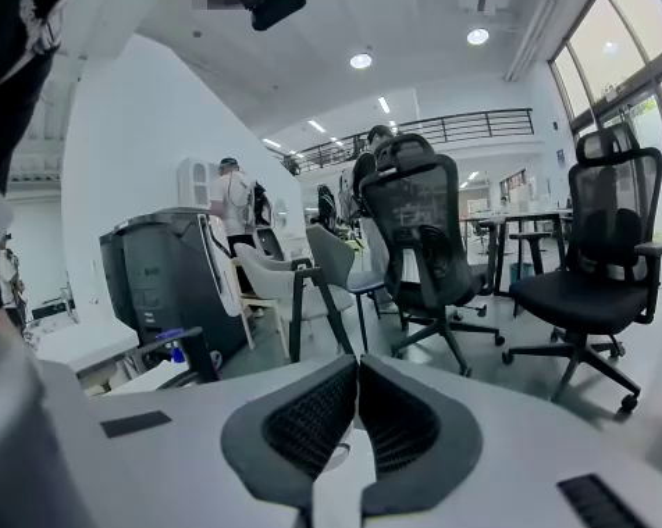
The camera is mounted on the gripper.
Pixel (333, 79) — depth? Don't use digits. Four hundred seventy-two centimetres.
What's farther from the viewpoint: pixel (227, 353) or pixel (294, 84)? Pixel (294, 84).
Which is nearest the camera out of pixel (234, 311) and pixel (237, 206)? Pixel (234, 311).
Determine whether pixel (260, 232) is located at a distance greater than 300 centimetres from the camera. (Y/N) N.
What distance is pixel (459, 129) from the camera at? Don't use digits. Four hundred eighteen centimetres.
